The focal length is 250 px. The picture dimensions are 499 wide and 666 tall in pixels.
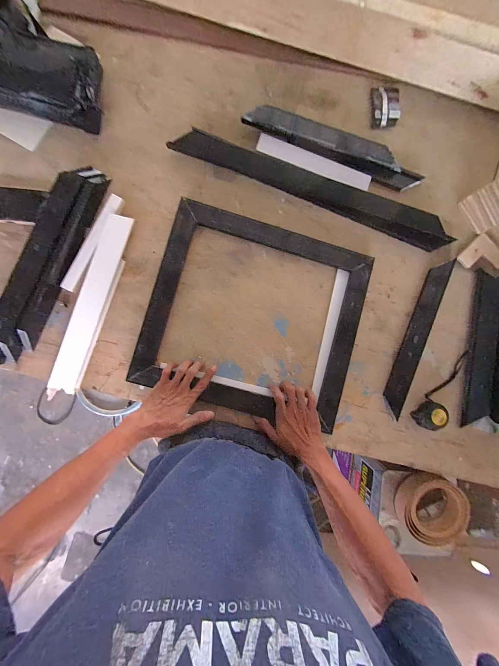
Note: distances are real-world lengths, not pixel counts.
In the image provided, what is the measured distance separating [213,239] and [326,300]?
0.293 meters

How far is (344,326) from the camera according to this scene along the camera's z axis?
1.876ft

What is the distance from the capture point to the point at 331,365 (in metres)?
0.566

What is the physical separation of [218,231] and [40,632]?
1.933 feet

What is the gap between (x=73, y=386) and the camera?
1.704 ft

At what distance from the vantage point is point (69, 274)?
0.518 metres

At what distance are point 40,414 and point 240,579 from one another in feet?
5.018

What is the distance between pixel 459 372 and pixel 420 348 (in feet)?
0.399

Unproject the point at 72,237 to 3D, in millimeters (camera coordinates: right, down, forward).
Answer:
(-363, -196, 511)

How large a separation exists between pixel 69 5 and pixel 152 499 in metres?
0.993

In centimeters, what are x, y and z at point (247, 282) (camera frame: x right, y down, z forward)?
(-0.4, -11.5, 57.1)

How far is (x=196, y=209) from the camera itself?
54.4 centimetres

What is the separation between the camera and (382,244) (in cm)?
59.6

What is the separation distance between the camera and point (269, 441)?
0.517 m

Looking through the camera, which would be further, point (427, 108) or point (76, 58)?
point (427, 108)

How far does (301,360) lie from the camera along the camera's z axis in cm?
57.2

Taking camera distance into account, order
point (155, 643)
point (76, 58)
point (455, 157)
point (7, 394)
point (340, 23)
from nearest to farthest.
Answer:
1. point (155, 643)
2. point (76, 58)
3. point (340, 23)
4. point (455, 157)
5. point (7, 394)

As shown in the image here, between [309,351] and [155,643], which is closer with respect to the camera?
[155,643]

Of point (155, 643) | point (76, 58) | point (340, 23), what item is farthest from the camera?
point (340, 23)

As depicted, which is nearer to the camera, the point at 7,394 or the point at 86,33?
the point at 86,33

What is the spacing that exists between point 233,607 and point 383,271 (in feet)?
2.089

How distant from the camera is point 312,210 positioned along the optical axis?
0.589 metres

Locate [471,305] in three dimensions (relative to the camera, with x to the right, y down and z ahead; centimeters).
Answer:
(53.9, -6.7, 60.4)
